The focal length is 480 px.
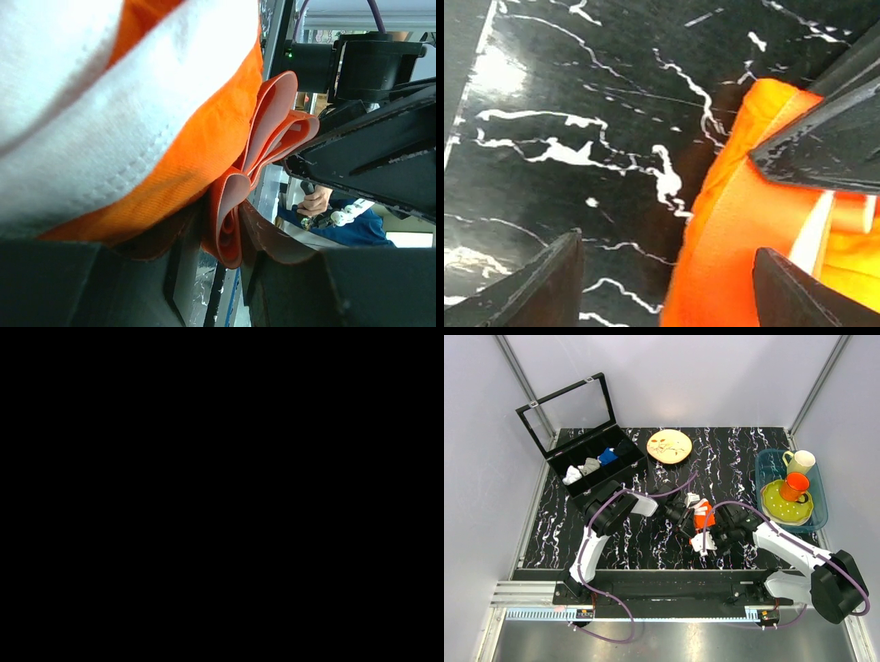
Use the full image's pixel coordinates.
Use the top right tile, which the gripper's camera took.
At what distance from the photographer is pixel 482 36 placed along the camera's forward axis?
162mm

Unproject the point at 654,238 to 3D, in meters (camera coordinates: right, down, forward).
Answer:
(-0.003, 0.030, 0.190)

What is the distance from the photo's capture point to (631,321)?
19.5cm

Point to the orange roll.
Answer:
[743,263]

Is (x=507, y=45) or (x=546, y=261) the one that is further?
(x=507, y=45)

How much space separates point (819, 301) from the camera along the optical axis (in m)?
0.094

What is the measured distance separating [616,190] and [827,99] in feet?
0.268

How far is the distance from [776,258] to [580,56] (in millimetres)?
96

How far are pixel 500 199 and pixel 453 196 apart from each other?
16 millimetres

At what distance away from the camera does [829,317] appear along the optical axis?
86mm

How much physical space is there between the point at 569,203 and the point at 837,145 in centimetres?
9.6

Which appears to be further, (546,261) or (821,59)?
(821,59)

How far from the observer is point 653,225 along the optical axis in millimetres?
189

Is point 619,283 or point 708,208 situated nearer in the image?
point 708,208

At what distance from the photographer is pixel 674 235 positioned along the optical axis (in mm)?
191

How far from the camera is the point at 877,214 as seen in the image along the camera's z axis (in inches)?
7.27

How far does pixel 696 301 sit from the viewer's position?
0.514 ft

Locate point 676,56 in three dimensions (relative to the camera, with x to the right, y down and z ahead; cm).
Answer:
(0.5, -3.8, 17.7)
